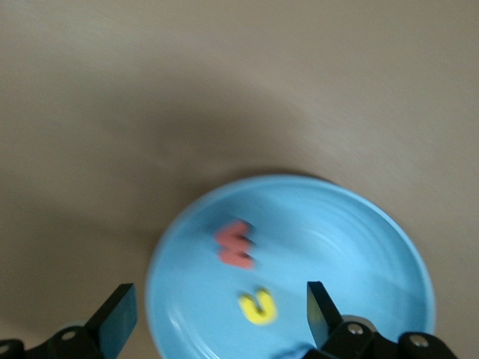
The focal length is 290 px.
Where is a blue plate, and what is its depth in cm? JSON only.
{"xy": [359, 247], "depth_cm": 20.8}
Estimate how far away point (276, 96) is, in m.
0.202
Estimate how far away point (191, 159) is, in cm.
21.5
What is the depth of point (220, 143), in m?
0.211
